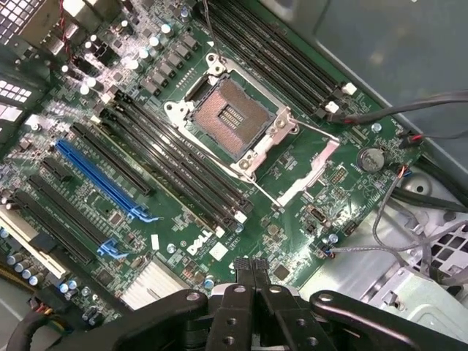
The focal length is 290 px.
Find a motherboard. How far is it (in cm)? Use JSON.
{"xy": [179, 151], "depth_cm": 25.2}
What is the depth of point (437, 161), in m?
0.251
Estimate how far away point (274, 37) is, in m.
0.242
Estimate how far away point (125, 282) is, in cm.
25.8
